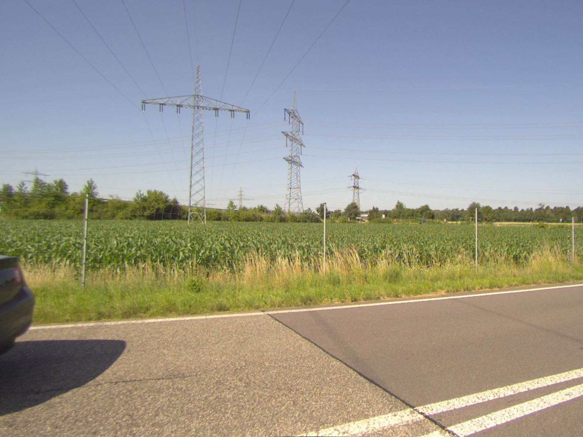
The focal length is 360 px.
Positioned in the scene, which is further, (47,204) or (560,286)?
(47,204)

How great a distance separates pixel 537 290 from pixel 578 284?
5.33 ft

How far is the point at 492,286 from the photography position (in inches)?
326

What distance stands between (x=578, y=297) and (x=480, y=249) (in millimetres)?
7777

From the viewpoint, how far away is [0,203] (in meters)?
80.1

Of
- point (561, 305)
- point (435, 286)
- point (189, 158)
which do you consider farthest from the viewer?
point (189, 158)

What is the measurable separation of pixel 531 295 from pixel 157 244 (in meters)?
11.9

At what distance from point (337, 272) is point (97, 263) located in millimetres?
6897

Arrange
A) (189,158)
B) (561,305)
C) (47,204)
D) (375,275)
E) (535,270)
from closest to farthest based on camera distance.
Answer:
1. (561,305)
2. (375,275)
3. (535,270)
4. (189,158)
5. (47,204)

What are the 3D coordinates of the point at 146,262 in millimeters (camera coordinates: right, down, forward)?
(-5030, 1457, 12787)

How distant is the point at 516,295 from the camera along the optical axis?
24.0 ft

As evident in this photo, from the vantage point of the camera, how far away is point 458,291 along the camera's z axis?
7.65m

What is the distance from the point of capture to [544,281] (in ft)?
29.8

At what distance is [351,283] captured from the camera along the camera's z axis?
7.87 metres

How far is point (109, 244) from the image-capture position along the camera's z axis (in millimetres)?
12956

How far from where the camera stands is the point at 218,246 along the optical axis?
12.5 m

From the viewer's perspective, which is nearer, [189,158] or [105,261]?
[105,261]

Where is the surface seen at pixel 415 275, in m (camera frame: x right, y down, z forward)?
(3.01, 1.34, 8.54)

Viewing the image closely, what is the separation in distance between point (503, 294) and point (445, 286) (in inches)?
46.6

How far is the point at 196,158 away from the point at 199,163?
2331 millimetres

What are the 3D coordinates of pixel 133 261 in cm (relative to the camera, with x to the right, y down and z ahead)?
(-482, 127, 1130)

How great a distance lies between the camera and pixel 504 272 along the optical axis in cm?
1015

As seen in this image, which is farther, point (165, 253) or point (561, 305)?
point (165, 253)
